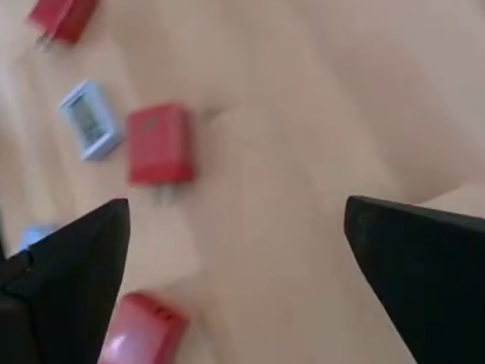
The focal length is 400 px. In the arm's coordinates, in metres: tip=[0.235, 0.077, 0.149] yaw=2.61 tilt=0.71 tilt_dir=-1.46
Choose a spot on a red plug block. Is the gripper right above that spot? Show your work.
Red plug block: at (65, 6)
Where the gripper would land: (339, 223)
Offset right in the picture ~ -0.219 m
Offset up in the picture ~ 0.189 m
Picture right, in the arm's axes = (cos(yaw), sin(yaw)) = (cos(2.61), sin(2.61)) = (-0.862, 0.507)
Picture up, in the arm's axes = (-sin(yaw), cos(yaw)) = (-0.507, -0.862)
Move = offset right * picture right + offset up * picture up = -0.219 * (-0.862, 0.507) + 0.189 * (-0.507, -0.862) = (0.093, -0.274) m
Target = tip + move = (0.235, 0.077) + (0.093, -0.274) = (0.328, -0.197) m
Distance to move = sqrt(0.093**2 + (-0.274)**2) = 0.289 m
Lined up (within 0.02 m)? 0.289 >= 0.02, so no
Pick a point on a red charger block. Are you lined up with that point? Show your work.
Red charger block: at (159, 138)
Where the gripper would land: (339, 223)
Offset right in the picture ~ -0.117 m
Offset up in the picture ~ 0.060 m
Picture right, in the arm's axes = (cos(yaw), sin(yaw)) = (cos(2.61), sin(2.61)) = (-0.862, 0.507)
Picture up, in the arm's axes = (-sin(yaw), cos(yaw)) = (-0.507, -0.862)
Move = offset right * picture right + offset up * picture up = -0.117 * (-0.862, 0.507) + 0.060 * (-0.507, -0.862) = (0.070, -0.111) m
Target = tip + move = (0.235, 0.077) + (0.070, -0.111) = (0.305, -0.034) m
Distance to move = sqrt(0.070**2 + (-0.111)**2) = 0.131 m
Lined up (within 0.02 m)? 0.131 >= 0.02, so no
